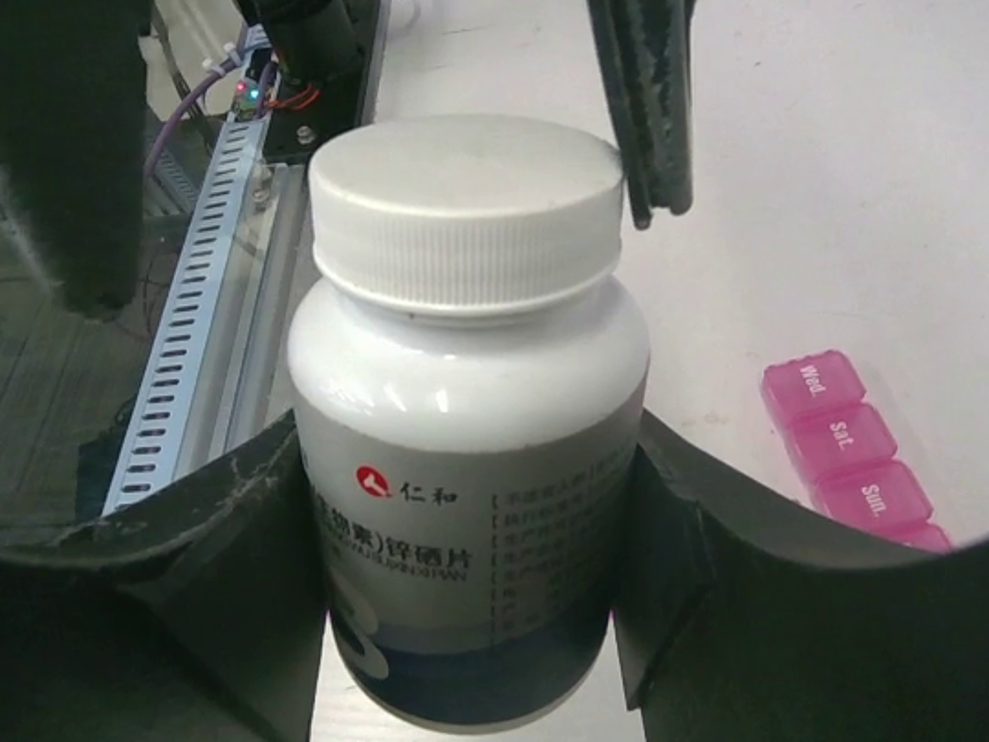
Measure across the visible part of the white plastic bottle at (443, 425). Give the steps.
True size: about 4.6 cm
Opposite edges: (302, 447), (644, 394)
Apparent size = sqrt((644 - 302)^2 + (447 - 394)^2) = 346 px
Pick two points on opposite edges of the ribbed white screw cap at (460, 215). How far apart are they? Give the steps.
True size: about 3.6 cm
Opposite edges: (312, 215), (621, 215)
Apparent size = 621 - 312 = 309 px
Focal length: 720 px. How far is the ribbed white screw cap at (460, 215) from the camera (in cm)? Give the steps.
Distance = focal length * true size / apparent size = 720 * 3.6 / 309 = 8.4 cm
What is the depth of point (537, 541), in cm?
9.1
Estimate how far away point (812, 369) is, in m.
0.334
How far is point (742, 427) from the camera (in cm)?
34.8
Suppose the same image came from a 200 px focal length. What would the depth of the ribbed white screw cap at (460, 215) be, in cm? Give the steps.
Distance = focal length * true size / apparent size = 200 * 3.6 / 309 = 2.3 cm
